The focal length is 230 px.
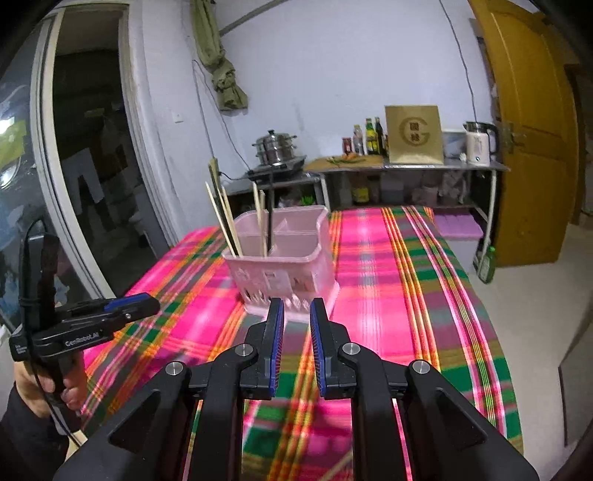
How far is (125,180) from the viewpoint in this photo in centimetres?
238.3

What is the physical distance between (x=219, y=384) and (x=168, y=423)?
0.072 feet

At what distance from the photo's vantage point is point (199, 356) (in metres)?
0.296

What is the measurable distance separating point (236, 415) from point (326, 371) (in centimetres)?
3.3

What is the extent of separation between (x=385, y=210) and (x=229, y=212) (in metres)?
0.455

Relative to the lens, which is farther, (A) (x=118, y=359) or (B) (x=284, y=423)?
(A) (x=118, y=359)

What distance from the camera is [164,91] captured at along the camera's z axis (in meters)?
0.945

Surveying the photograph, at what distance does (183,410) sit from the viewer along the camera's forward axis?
0.052 meters

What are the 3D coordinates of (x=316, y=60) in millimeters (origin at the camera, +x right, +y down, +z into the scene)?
(151, -1314, 1181)

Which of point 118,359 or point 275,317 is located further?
point 118,359

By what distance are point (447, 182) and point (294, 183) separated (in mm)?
964

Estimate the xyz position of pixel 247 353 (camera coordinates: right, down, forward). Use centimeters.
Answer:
(-1.7, 3.8, 7.6)

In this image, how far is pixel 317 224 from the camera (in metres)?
0.284

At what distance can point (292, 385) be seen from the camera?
23.6 cm

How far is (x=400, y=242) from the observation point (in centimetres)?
45.1

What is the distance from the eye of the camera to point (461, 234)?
3.497 feet

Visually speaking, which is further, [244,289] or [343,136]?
[343,136]
